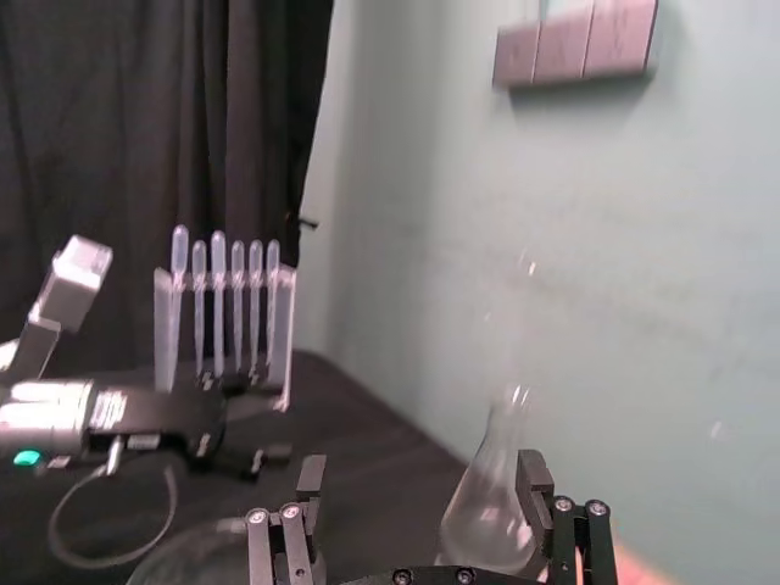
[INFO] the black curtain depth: 41 in.
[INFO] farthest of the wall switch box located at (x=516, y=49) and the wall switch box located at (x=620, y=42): The wall switch box located at (x=516, y=49).
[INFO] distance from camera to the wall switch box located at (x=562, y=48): 28 in.
